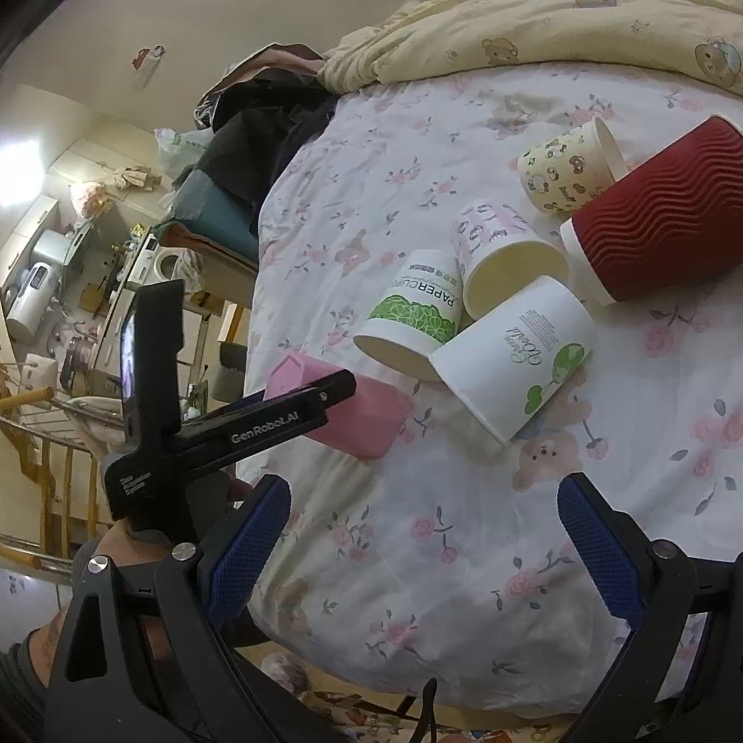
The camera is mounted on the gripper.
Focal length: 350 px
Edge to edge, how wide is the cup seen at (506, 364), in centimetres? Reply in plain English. The cup seen at (506, 364) is approximately 5 centimetres in width.
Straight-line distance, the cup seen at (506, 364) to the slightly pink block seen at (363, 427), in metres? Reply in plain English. A string stretched from the cup seen at (506, 364) to the slightly pink block seen at (363, 427) would measure 0.13 metres.
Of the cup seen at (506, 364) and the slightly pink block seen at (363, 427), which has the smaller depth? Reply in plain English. Between the cup seen at (506, 364) and the slightly pink block seen at (363, 427), the one closer to the camera is the cup.
